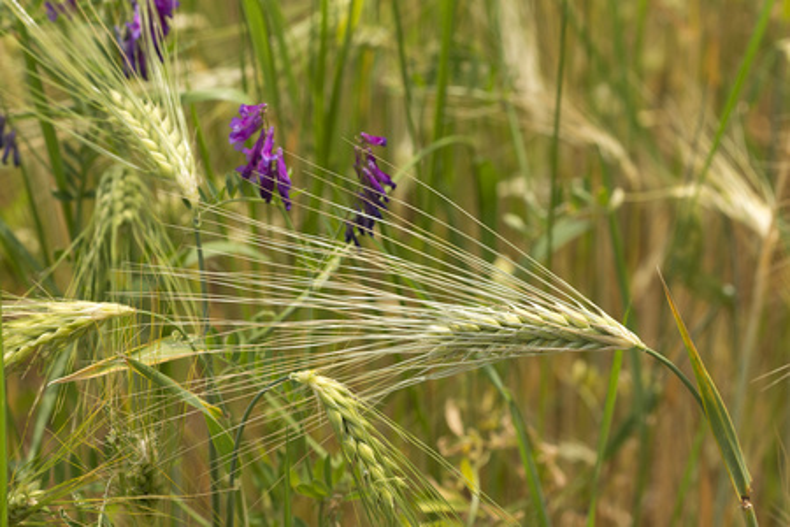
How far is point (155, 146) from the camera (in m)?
0.656
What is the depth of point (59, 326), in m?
0.638
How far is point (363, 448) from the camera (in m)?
0.614
